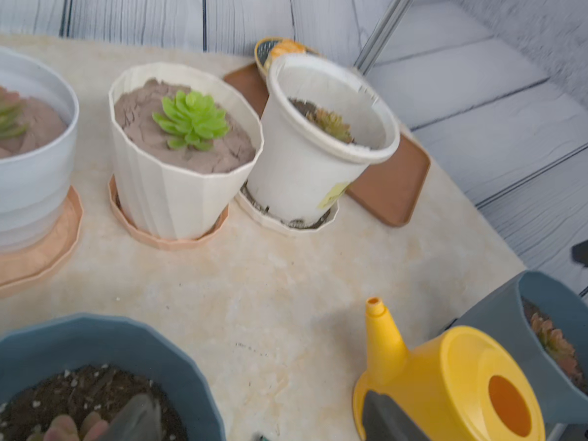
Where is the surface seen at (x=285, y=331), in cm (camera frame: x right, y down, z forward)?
(-1.2, 10.9, 35.0)

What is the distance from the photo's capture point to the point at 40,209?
0.769ft

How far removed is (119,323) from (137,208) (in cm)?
14.6

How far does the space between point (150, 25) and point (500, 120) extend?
0.673 metres

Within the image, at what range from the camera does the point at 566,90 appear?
2.079 ft

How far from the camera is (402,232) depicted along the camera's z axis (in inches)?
21.74

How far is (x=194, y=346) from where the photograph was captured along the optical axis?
0.295m

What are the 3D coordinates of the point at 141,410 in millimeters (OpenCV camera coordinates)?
(-39, 45, 80)

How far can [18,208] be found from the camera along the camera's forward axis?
21.6cm

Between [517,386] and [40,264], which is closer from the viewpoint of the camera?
[40,264]

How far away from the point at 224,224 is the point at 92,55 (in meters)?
0.314

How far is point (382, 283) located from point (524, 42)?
1.719 feet

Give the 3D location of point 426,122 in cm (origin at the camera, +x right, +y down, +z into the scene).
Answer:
(29.4, -21.0, 80.1)

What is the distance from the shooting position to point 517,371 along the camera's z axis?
1.012 ft

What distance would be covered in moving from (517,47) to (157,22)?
0.651 metres

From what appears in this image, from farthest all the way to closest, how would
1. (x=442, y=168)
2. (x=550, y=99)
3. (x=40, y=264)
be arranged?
(x=442, y=168) → (x=550, y=99) → (x=40, y=264)

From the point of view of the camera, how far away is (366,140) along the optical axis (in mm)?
434

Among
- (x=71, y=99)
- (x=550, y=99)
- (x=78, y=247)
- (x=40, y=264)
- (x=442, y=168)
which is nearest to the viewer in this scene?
(x=71, y=99)

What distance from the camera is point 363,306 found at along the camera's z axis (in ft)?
1.386

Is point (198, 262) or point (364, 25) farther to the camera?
point (364, 25)

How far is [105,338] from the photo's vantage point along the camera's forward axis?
17.7 centimetres

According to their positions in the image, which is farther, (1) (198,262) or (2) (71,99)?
(1) (198,262)

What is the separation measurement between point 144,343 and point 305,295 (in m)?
0.229
